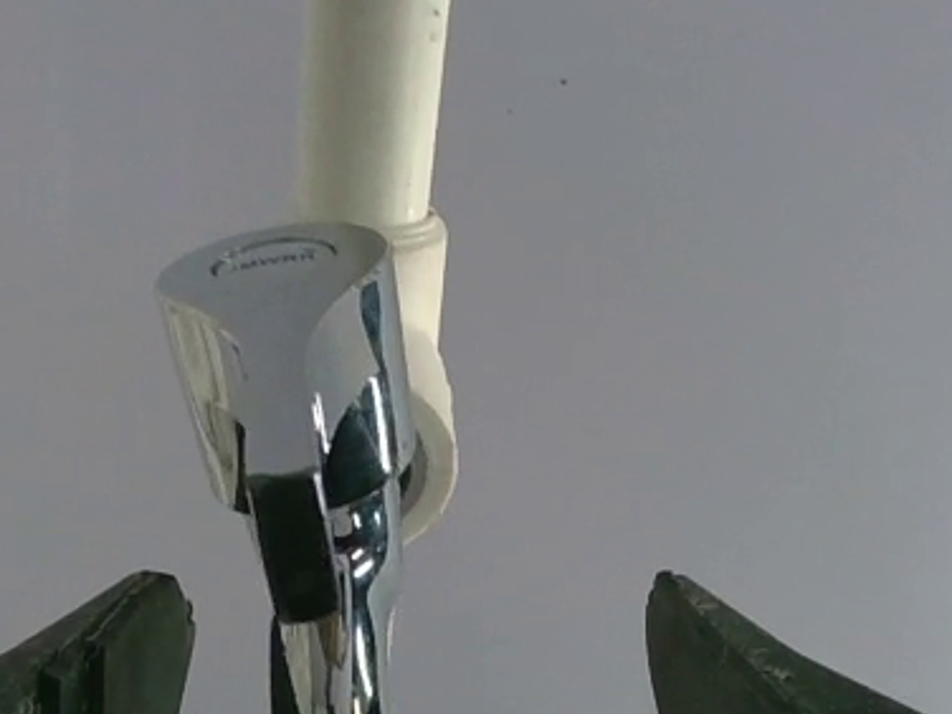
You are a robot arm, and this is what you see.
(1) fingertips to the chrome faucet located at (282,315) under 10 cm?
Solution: Yes
